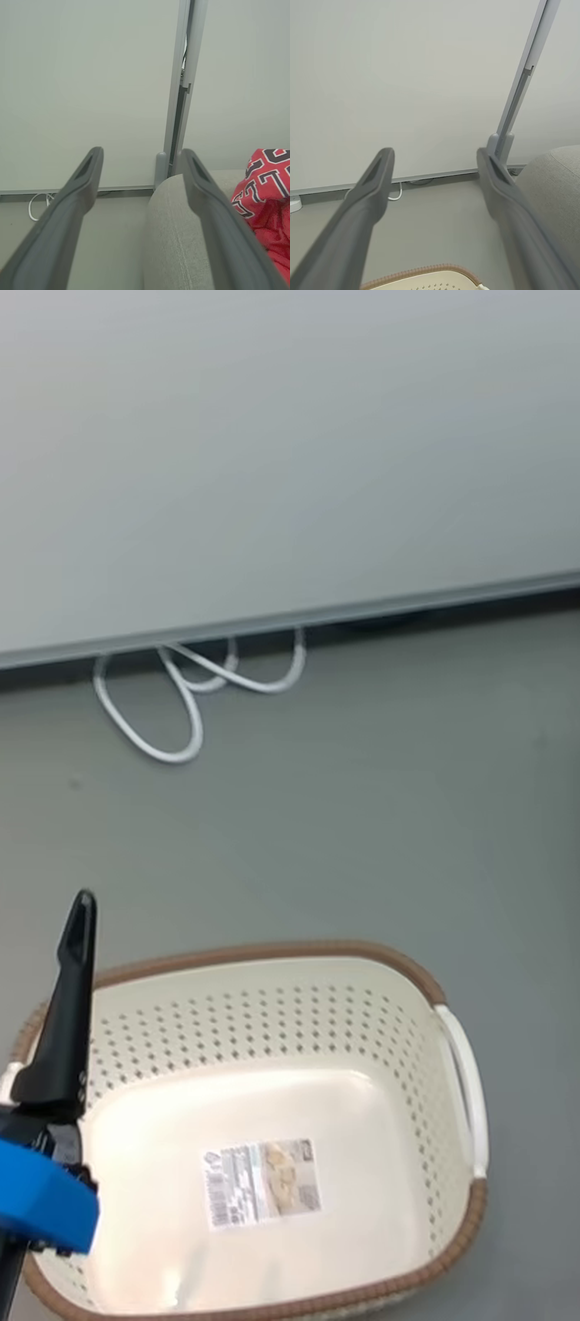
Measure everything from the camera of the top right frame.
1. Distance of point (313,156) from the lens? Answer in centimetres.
Around 62.3 centimetres.
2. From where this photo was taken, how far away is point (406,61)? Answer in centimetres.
57.5 centimetres or so.
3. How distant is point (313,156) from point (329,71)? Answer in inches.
~9.6 inches
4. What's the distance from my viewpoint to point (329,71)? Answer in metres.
That's 0.525 metres.
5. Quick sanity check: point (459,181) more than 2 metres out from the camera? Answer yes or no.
no
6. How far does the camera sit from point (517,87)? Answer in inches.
Somewhere near 30.0 inches.
